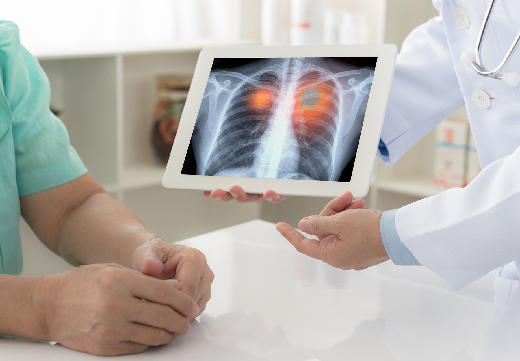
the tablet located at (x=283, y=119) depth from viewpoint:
98 centimetres
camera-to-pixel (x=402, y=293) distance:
92 centimetres
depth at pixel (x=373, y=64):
96 centimetres
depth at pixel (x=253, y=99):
100 centimetres
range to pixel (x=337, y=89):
97 centimetres
